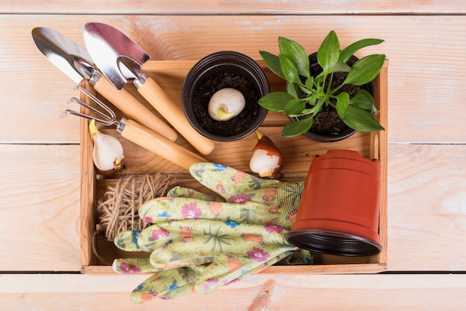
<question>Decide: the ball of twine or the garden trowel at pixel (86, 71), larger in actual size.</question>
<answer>The garden trowel.</answer>
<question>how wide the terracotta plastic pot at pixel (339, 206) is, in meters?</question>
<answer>0.117 m.</answer>
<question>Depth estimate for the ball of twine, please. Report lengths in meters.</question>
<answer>0.852 m.</answer>
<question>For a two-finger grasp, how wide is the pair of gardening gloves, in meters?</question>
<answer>0.150 m.</answer>
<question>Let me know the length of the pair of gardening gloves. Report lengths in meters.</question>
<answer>0.244 m.</answer>
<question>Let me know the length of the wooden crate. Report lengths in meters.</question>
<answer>0.387 m.</answer>
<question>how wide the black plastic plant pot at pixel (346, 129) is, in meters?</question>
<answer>0.107 m.</answer>
